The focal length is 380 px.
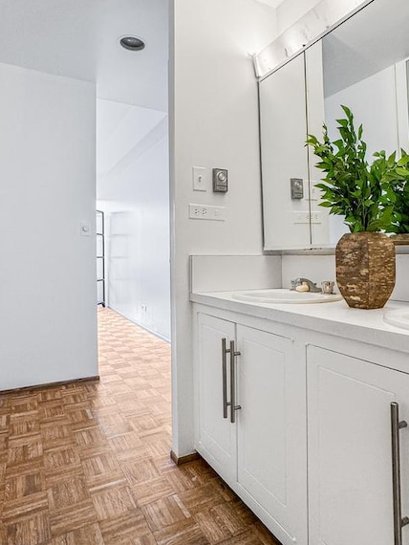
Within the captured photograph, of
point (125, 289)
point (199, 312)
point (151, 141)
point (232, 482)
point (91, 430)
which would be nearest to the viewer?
point (232, 482)

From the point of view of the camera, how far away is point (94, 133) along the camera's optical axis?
3172 mm

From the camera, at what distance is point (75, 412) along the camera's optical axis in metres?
2.50

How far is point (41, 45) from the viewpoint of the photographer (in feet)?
8.56

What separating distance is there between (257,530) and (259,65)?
2145 mm

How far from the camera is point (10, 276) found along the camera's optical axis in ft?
9.54

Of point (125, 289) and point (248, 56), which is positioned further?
point (125, 289)

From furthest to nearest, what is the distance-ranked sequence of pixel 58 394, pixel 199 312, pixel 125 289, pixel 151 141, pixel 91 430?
pixel 125 289 → pixel 151 141 → pixel 58 394 → pixel 91 430 → pixel 199 312

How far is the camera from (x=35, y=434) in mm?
2223

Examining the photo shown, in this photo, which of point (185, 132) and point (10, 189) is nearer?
point (185, 132)

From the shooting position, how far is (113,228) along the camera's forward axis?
24.8ft

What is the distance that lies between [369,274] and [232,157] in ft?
3.55

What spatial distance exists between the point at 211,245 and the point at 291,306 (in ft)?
2.38

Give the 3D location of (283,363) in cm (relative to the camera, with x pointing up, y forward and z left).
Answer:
(-29, 120, -25)

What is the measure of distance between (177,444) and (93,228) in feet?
6.36

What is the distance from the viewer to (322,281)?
182cm

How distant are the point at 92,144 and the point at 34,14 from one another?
0.98 meters

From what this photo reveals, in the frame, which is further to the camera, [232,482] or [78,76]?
[78,76]

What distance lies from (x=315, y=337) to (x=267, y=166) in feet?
4.07

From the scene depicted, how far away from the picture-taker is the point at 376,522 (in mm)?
843

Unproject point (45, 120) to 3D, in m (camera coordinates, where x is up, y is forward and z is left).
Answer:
(1.17, 3.00, 1.21)

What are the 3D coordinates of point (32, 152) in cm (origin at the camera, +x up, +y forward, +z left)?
(91, 296, 129)

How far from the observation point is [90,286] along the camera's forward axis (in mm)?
3138
